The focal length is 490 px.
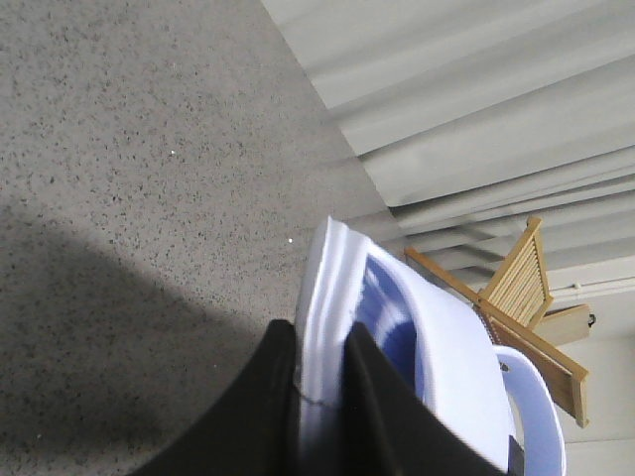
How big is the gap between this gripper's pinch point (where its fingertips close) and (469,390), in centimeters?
4.3

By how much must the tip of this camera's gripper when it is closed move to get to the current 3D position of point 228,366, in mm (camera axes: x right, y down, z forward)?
(-68, 81, 261)

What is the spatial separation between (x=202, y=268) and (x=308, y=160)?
0.966 ft

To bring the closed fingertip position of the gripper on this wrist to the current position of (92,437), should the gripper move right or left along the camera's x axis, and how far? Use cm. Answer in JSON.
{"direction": "left", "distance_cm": 11.6}

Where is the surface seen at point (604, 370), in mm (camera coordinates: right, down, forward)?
(967, 513, 1665)

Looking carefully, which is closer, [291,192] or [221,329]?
[221,329]

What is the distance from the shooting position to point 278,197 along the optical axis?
0.525 m

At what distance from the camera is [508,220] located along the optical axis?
109.4 centimetres

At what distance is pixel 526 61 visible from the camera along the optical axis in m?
0.711

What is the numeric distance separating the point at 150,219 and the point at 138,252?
27 mm

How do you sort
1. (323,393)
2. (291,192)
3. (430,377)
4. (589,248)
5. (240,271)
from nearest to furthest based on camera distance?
(323,393)
(430,377)
(240,271)
(291,192)
(589,248)

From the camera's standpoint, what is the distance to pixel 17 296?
23.4 cm

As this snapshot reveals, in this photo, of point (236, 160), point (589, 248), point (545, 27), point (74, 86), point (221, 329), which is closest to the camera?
point (74, 86)

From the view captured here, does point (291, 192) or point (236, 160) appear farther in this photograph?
point (291, 192)

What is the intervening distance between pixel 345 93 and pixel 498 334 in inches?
22.70

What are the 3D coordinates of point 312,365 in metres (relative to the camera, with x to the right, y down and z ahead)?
(-0.001, 0.029, 0.098)

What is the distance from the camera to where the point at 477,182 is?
3.141 ft

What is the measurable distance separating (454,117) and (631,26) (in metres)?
0.257

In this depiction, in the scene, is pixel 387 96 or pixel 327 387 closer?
pixel 327 387

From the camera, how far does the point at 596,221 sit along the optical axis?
3.536 feet

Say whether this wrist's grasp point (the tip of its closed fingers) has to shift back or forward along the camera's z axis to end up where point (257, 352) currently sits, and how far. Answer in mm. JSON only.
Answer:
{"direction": "back", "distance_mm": 22}

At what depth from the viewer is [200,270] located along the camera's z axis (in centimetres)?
37.0

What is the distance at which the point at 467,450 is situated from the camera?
68 mm

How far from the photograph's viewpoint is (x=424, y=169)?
2.980 ft

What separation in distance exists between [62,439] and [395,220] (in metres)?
0.854

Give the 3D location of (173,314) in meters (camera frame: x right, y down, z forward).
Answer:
(-0.098, 0.065, 0.332)

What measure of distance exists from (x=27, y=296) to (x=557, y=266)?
125.8cm
